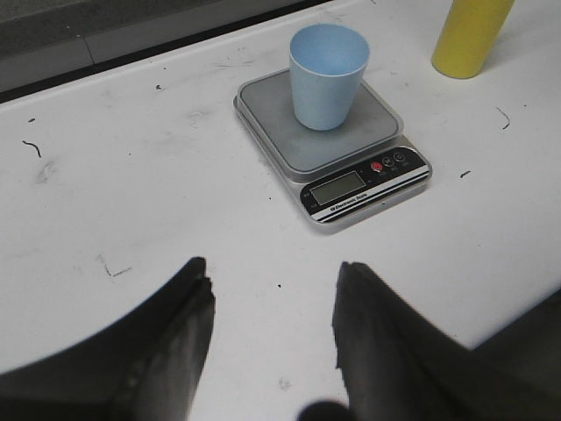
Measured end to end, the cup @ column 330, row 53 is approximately 10.0 centimeters.
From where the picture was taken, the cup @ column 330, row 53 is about 43.4 centimeters away.
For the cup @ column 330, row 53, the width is 6.6 centimeters.
